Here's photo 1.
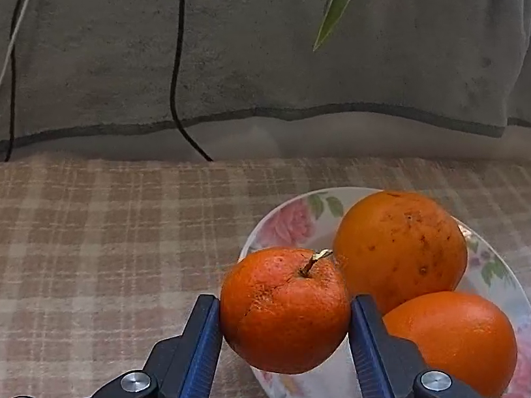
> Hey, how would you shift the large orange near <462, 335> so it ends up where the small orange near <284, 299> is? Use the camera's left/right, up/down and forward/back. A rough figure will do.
7cm left, 3cm up and 4cm back
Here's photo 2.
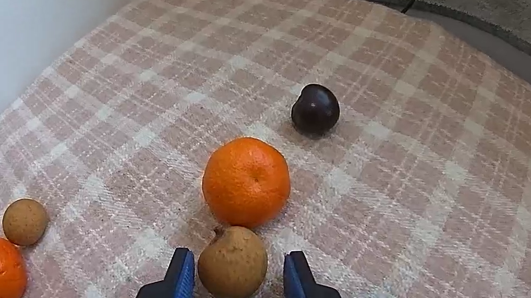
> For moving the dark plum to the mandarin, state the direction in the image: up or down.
down
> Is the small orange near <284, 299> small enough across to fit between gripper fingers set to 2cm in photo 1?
no
